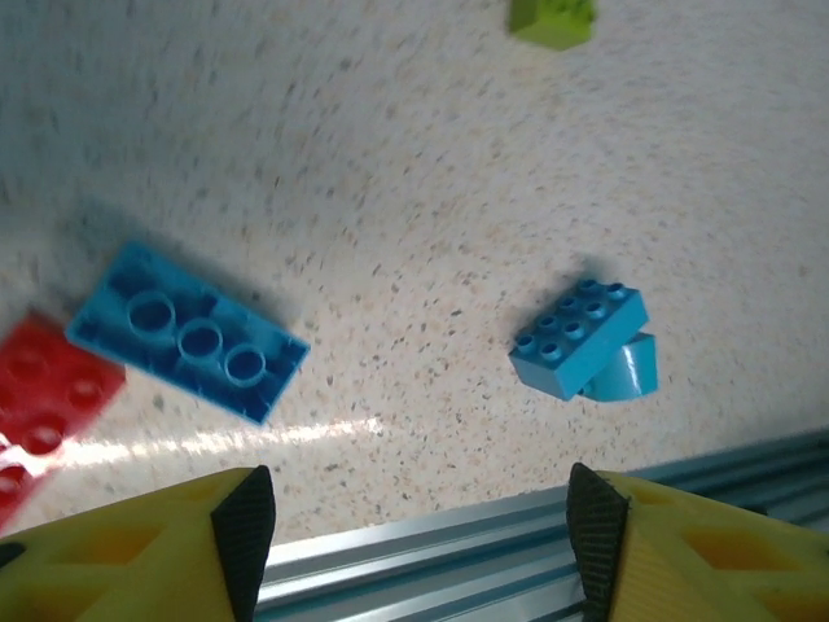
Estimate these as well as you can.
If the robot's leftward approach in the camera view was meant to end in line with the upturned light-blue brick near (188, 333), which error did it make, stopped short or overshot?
stopped short
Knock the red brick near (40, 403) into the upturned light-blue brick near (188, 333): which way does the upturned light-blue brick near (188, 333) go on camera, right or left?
right
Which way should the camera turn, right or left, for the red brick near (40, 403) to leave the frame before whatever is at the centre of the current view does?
right
